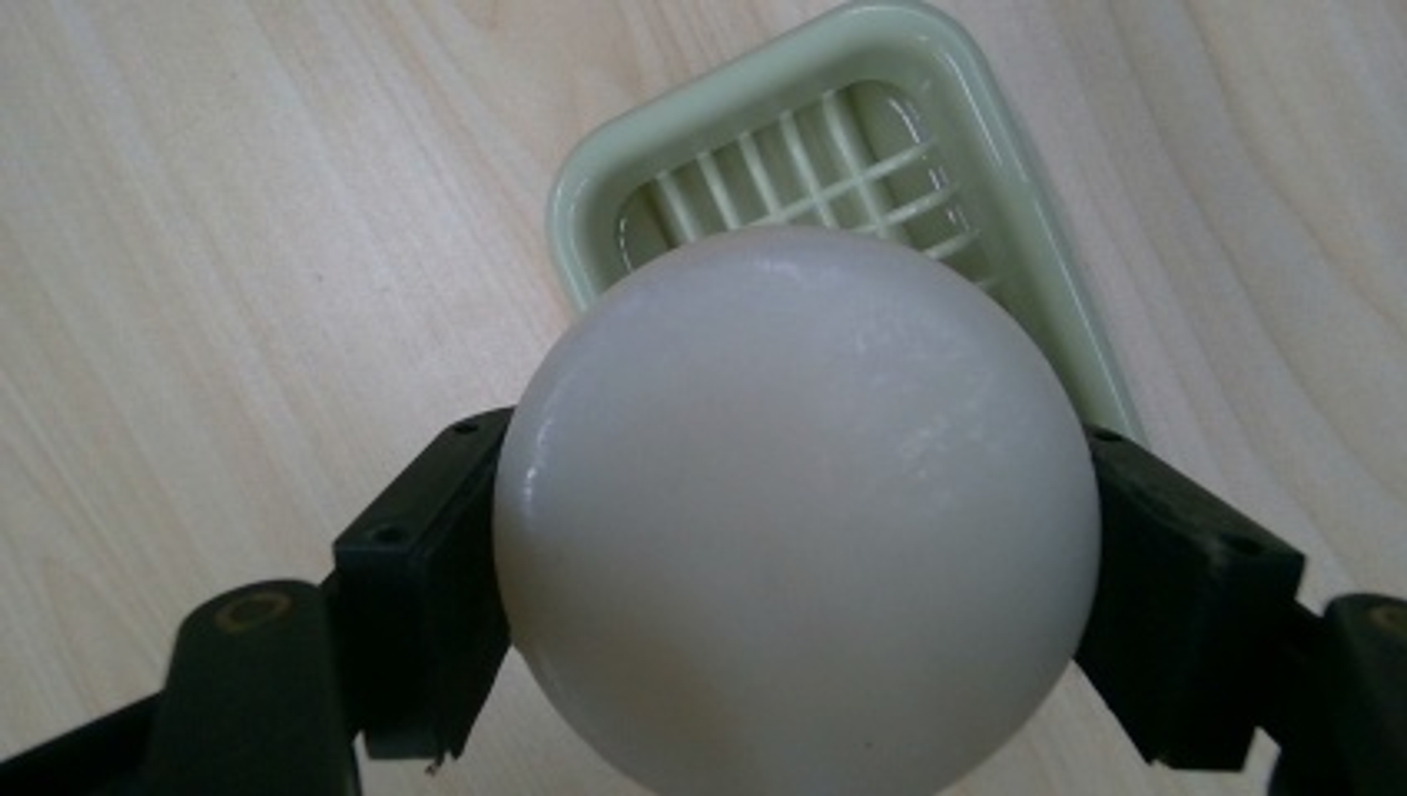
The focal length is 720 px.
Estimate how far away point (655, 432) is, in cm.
7.3
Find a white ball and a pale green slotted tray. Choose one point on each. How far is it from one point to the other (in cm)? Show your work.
White ball: at (798, 522), depth ≈ 7.2 cm
Pale green slotted tray: at (847, 131), depth ≈ 14.2 cm
Gap across the image ≈ 6.8 cm
Depth gap = 14.2 - 7.2 = 7.0 cm
Total distance = √(gap across the image² + depth gap²) = √(6.8² + 7.0²) = 9.8 cm
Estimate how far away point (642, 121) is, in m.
0.132
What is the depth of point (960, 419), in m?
0.071
